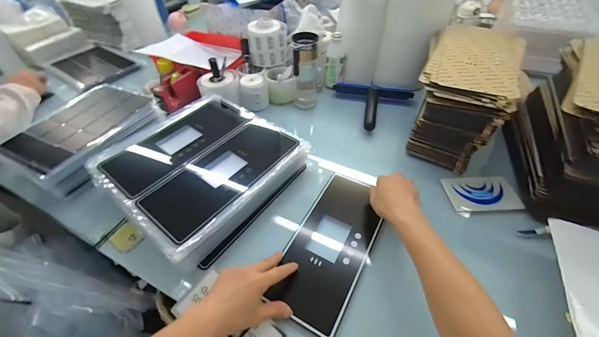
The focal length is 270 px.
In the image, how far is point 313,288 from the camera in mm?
431

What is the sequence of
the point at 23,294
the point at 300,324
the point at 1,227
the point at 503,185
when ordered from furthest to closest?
1. the point at 1,227
2. the point at 503,185
3. the point at 23,294
4. the point at 300,324

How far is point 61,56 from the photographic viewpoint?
3.163 ft

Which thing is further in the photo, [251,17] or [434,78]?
[251,17]

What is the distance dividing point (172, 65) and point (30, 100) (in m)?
0.408

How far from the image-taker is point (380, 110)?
0.826 meters

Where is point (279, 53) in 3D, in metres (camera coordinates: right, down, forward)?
(-0.053, -0.313, 0.748)

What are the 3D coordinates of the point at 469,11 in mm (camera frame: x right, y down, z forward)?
(531, -491, 859)

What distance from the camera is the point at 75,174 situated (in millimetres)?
542

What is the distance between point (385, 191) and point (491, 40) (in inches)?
17.93

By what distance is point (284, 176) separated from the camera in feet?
1.748

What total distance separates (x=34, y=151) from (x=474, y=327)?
2.773ft

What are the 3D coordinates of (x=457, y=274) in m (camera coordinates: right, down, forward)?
(0.182, 0.122, 0.317)

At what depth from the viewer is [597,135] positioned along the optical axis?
1.289 ft

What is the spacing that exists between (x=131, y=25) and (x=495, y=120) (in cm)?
107.9

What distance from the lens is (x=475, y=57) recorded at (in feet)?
1.784

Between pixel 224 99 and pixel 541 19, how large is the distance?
911mm

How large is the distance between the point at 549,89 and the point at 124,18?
1240mm

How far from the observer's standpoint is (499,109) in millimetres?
456

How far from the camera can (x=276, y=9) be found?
2.640 ft

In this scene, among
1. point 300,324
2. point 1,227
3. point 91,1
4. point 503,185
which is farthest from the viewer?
point 91,1

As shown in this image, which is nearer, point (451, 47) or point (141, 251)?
point (141, 251)

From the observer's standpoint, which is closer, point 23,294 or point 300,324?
point 300,324
